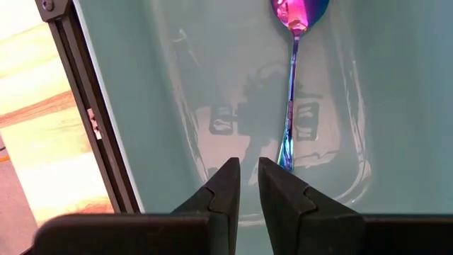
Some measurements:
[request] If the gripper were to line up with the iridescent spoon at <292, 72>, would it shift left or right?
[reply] Right, judging by the image.
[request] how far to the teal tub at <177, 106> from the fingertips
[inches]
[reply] Around 4.4 in to the teal tub at <177, 106>.
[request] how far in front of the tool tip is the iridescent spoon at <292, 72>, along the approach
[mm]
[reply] It's 90 mm.
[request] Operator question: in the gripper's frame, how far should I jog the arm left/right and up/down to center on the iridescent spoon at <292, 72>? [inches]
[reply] Go 1.6 in to the right and 1.4 in up.
